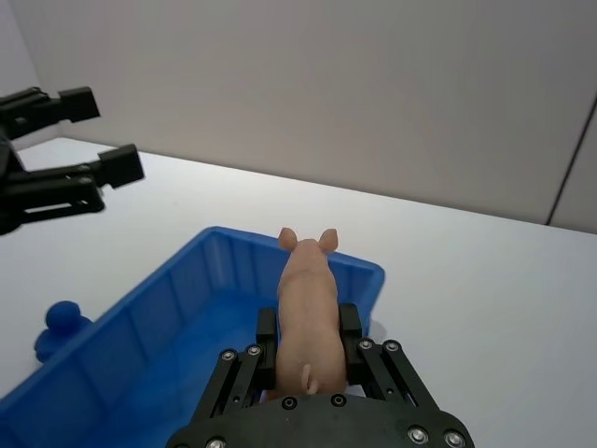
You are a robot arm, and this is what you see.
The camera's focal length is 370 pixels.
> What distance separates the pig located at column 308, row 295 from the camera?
15.5 cm
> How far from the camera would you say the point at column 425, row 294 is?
37.9 cm
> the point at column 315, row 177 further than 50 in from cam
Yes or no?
no
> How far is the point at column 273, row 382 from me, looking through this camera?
13.6 cm
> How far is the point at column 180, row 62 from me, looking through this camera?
59.3 cm
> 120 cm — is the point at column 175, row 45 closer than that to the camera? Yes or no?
yes
